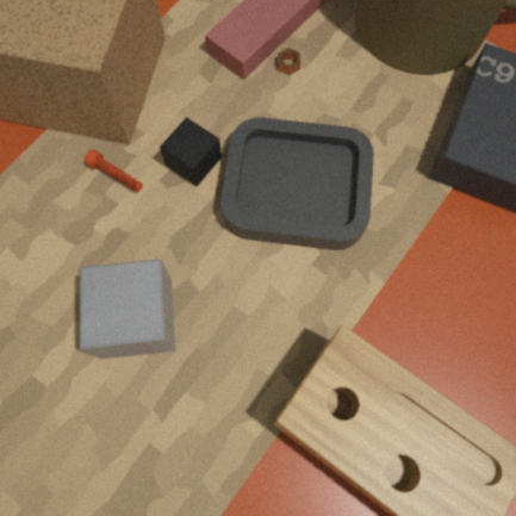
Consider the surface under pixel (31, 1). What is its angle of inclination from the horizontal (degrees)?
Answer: around 0°
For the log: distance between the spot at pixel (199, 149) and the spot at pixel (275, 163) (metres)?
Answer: around 0.04 meters
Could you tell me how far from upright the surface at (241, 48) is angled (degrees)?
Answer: around 90°
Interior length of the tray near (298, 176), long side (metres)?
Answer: around 0.06 meters
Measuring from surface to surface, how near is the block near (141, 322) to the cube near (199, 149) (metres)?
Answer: around 0.05 meters
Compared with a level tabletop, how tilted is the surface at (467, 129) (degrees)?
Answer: around 0°
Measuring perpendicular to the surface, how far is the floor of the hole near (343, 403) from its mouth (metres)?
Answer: around 0.02 meters
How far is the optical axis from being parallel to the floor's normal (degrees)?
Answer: around 18°
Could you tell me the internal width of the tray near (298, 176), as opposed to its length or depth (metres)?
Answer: around 0.05 meters
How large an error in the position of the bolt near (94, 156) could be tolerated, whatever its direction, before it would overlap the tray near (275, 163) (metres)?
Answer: around 0.04 meters
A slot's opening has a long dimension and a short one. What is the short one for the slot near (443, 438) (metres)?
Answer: around 0.01 meters
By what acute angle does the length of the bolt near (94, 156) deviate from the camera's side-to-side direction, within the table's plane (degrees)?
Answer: around 33°
